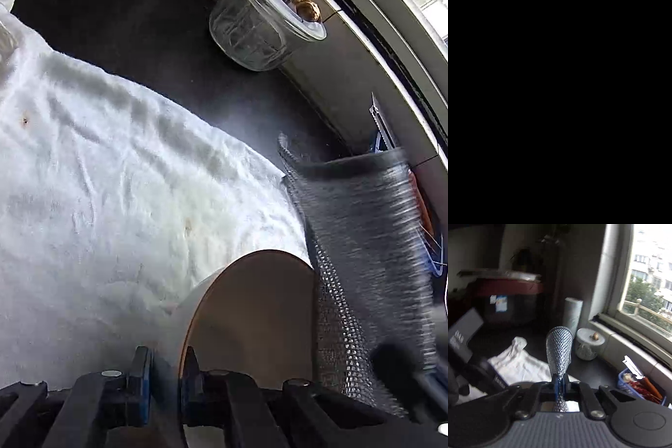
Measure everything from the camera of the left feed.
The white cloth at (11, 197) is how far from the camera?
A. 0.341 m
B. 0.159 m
B
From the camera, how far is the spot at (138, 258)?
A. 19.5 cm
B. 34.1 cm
A
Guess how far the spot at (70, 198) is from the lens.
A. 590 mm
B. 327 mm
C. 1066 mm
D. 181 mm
D
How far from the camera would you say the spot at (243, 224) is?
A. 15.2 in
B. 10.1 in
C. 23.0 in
B
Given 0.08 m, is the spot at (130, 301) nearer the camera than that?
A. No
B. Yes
A
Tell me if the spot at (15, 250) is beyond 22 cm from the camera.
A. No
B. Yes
A
